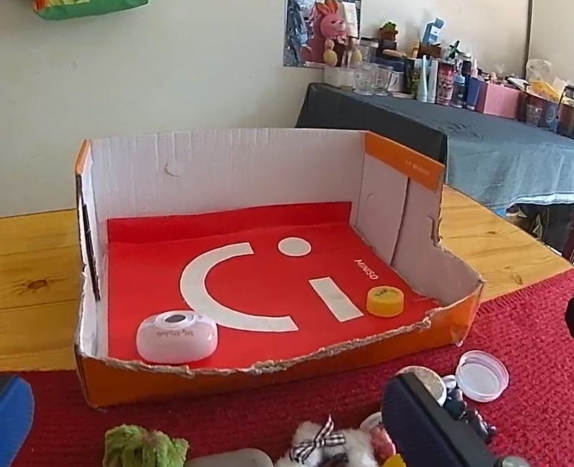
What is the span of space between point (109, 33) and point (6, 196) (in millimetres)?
623

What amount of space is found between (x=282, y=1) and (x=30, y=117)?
0.89 metres

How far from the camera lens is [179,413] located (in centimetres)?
22.5

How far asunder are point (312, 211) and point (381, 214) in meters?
0.07

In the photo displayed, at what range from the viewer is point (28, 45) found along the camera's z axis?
984 millimetres

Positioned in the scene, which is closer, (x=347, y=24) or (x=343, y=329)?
(x=343, y=329)

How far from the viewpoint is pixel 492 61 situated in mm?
1654

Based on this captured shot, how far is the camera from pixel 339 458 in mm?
198

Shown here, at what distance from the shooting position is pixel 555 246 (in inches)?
64.09

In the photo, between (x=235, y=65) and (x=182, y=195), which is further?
(x=235, y=65)

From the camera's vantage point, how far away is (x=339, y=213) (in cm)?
45.8

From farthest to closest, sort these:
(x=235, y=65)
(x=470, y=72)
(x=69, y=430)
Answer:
(x=470, y=72)
(x=235, y=65)
(x=69, y=430)

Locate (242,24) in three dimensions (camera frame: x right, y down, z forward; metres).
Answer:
(-0.118, -0.669, 1.236)

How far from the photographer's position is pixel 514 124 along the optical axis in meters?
1.33

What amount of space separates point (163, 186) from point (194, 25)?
3.297ft

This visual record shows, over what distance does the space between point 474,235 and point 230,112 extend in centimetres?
102.3

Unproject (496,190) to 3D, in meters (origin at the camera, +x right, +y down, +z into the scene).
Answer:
(0.556, -0.116, 1.016)

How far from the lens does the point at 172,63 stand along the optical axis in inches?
47.31

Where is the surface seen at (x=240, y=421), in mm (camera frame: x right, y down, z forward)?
(-24, 108, 227)

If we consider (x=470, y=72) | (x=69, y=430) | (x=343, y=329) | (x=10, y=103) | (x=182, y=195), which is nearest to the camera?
(x=69, y=430)

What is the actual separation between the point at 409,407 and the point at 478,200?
3.357 ft

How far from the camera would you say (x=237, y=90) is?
1328mm

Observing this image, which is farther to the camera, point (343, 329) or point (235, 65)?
point (235, 65)
